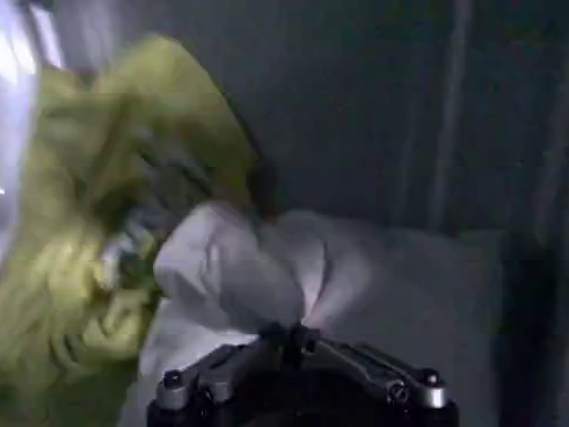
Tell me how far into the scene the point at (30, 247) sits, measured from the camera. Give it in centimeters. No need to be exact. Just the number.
34
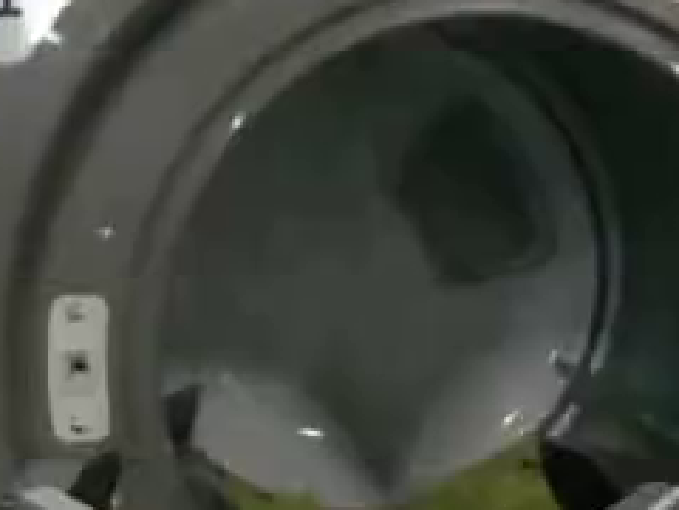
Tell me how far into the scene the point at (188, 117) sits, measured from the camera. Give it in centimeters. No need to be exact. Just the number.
8
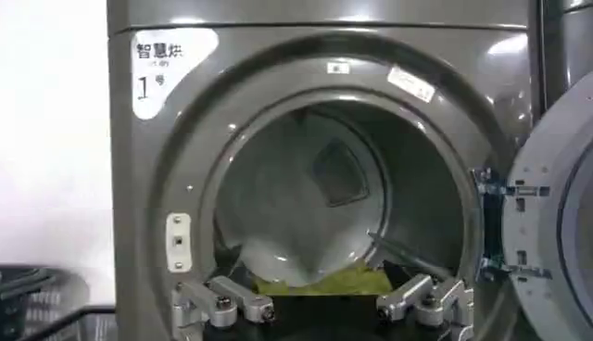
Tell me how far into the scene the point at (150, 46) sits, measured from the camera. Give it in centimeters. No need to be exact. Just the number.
6
